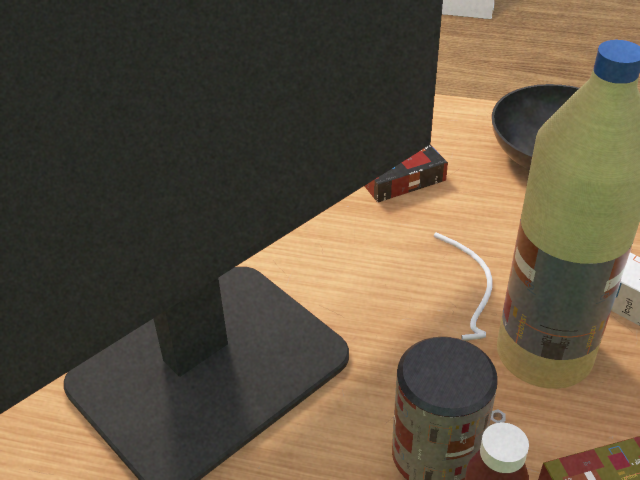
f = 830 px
The can @ (441, 408) lies at a distance from the bottle @ (575, 226) of about 0.16 m.
The range from the camera to the can @ (441, 408) is 0.59 m.
The camera is separated from the point at (269, 108) by 0.63 m.
In camera coordinates, the bottle @ (575, 226) has a depth of 0.61 m.
Comparing the point at (482, 474) with the point at (302, 158), the object at greater depth is the point at (302, 158).
The camera sees the point at (249, 250) at a depth of 0.70 m.
As the crow flies, the point at (70, 186) to the point at (226, 284) is 0.30 m.
